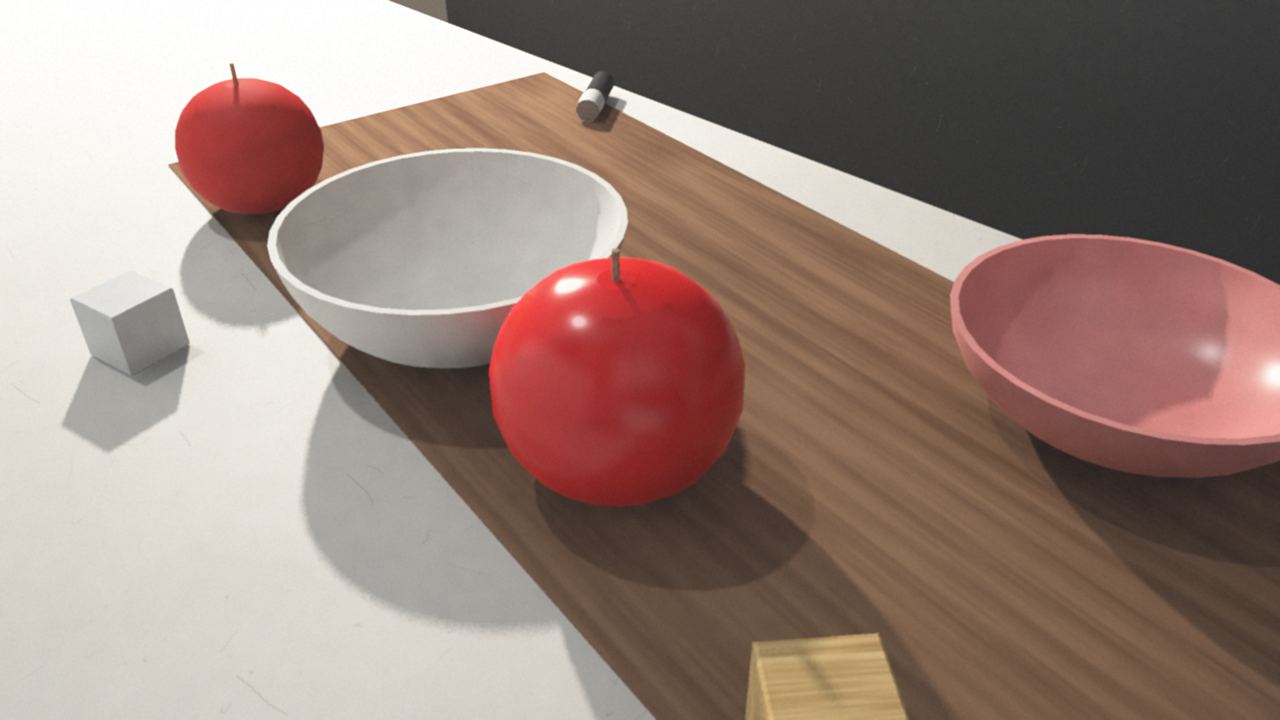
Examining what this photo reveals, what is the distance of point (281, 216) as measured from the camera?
0.413m

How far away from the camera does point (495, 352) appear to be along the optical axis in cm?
32.5

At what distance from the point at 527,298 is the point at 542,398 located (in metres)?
0.038

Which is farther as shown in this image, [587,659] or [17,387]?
[17,387]

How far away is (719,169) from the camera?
565 millimetres

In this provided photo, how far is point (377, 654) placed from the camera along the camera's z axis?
0.296 meters

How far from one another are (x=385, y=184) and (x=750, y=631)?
0.267m

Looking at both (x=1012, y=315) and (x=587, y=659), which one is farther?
(x=1012, y=315)

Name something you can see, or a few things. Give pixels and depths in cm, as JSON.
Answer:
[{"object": "block", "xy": [130, 321], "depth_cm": 40.0}, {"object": "battery", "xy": [595, 96], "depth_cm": 61.9}]

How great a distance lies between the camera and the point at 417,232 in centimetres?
46.6

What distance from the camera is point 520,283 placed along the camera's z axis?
0.456 m

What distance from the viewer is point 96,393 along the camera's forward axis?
400 millimetres

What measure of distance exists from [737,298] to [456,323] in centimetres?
14.5

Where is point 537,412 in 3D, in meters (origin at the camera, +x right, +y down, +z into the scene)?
(-0.031, 0.016, 0.305)

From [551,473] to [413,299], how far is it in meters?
0.162

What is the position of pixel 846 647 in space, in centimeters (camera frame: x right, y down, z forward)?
(5.2, 7.2, 25.6)

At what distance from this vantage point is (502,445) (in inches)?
14.63

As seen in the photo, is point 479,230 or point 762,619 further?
point 479,230
